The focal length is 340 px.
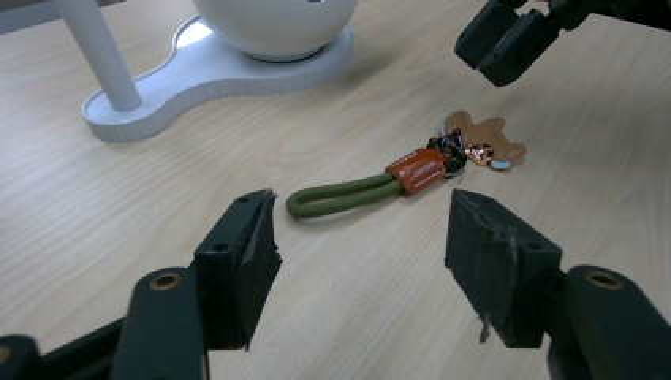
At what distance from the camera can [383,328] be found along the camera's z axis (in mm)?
156

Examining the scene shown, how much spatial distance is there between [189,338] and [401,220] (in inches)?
6.18

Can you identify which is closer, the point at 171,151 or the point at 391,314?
the point at 391,314

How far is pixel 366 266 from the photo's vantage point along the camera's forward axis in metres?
0.177

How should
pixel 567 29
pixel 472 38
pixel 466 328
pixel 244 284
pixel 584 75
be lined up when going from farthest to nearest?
pixel 584 75 > pixel 472 38 > pixel 567 29 > pixel 466 328 > pixel 244 284

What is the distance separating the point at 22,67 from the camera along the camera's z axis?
30.3 cm

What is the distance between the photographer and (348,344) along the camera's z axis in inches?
5.93

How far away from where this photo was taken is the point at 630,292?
0.061m

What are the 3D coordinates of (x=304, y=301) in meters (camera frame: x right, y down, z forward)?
(-0.014, 0.054, 0.163)

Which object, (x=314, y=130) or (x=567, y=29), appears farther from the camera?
(x=314, y=130)

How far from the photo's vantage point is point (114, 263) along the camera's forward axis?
0.569 feet

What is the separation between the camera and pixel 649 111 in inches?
10.87

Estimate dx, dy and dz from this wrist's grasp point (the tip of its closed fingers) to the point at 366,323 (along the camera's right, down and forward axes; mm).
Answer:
(4, 55, 45)

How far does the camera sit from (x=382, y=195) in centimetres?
20.0

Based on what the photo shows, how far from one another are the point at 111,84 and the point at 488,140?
25.6cm

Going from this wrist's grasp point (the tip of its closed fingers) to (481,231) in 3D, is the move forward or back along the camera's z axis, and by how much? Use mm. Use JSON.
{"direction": "back", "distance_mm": 29}

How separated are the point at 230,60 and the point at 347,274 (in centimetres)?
21.3

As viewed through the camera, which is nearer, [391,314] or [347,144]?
[391,314]

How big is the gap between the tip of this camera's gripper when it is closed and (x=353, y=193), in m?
0.084

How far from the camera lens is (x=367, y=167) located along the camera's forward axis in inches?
8.95

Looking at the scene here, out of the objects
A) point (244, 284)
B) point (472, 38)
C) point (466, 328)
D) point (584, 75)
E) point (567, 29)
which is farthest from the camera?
point (584, 75)

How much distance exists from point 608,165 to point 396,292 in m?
0.183

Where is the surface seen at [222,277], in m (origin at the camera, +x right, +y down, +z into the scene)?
(-0.023, 0.018, 0.069)

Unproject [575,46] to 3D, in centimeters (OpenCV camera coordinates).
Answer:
(24.9, -14.7, 35.0)

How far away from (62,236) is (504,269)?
21.4 centimetres

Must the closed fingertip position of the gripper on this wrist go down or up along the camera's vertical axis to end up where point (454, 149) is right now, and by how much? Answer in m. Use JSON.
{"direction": "up", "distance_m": 0.033}

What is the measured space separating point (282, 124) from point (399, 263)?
137mm
